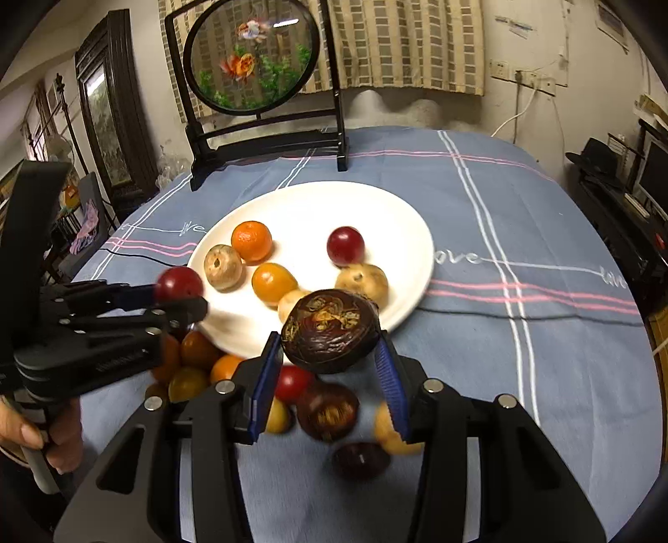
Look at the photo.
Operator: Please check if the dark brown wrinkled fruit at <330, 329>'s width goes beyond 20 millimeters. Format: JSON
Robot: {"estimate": true}
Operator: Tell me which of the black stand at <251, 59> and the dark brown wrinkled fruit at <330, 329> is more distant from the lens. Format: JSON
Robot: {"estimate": "black stand"}
